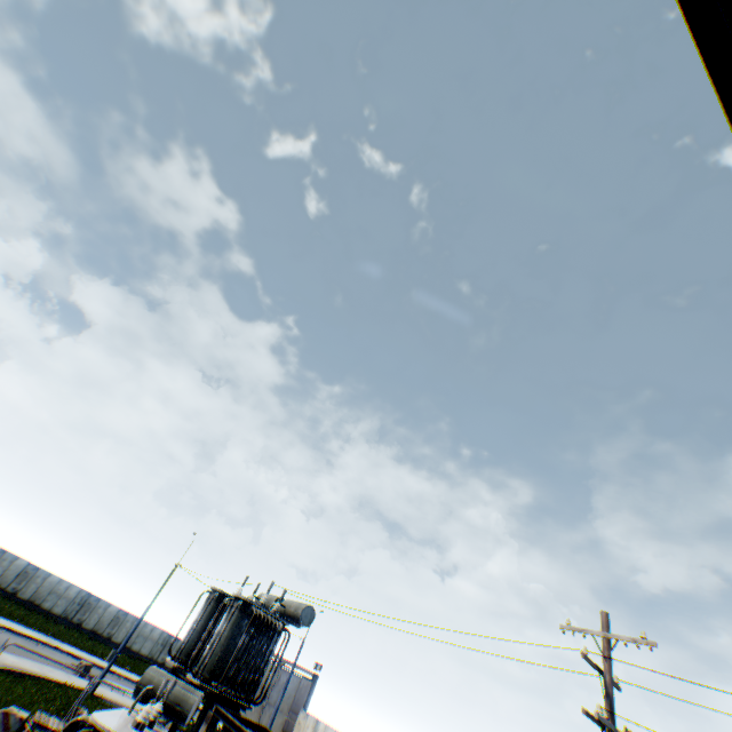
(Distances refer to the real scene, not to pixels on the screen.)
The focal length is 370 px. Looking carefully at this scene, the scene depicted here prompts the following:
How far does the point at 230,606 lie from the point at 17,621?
31666 millimetres

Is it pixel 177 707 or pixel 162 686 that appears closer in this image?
pixel 162 686

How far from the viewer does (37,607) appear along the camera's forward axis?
38688 millimetres

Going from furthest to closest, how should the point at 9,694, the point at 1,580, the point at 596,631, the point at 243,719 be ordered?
the point at 1,580 → the point at 9,694 → the point at 243,719 → the point at 596,631

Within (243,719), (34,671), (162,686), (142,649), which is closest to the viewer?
(162,686)

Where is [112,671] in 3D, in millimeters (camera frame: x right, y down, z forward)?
(-21707, 26214, 31359)

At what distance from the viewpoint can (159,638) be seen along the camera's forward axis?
4481 cm

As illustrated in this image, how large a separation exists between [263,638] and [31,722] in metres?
8.69

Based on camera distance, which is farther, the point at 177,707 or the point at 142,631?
the point at 142,631

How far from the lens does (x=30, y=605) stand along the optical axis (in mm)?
38406

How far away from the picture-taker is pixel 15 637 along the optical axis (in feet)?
87.6

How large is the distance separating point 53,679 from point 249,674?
17792 mm

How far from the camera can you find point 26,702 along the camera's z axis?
15891mm

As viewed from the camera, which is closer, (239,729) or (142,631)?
(239,729)

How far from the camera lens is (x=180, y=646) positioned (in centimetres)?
1505

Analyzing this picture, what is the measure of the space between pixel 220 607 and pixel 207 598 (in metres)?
2.45

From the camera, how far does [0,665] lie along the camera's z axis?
1938cm

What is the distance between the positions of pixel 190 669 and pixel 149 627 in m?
42.6

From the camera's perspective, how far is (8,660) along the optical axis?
2064cm

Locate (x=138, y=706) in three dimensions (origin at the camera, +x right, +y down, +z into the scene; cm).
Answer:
(-1550, 2323, 2498)

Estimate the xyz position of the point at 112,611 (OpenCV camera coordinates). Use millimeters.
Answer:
(-29526, 28593, 42656)

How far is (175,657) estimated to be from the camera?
14.8 meters

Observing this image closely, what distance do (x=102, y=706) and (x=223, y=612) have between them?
43.7 ft
